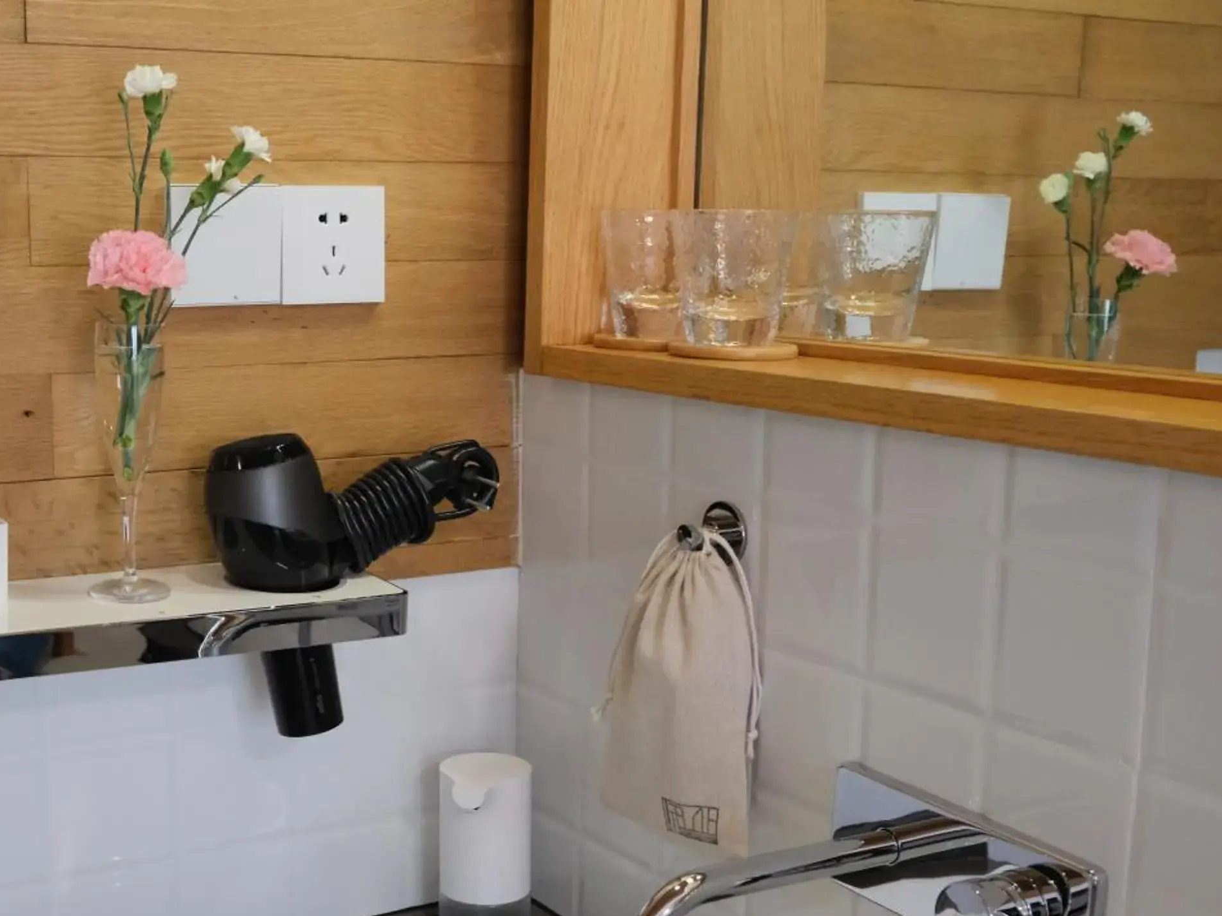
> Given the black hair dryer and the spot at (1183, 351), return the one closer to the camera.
The spot at (1183, 351).
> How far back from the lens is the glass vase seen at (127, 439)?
~5.8 ft.
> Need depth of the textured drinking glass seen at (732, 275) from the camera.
~5.9 ft.
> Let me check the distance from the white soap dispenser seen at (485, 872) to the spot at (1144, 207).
~2.3 ft.
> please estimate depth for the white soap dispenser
~6.3 ft.
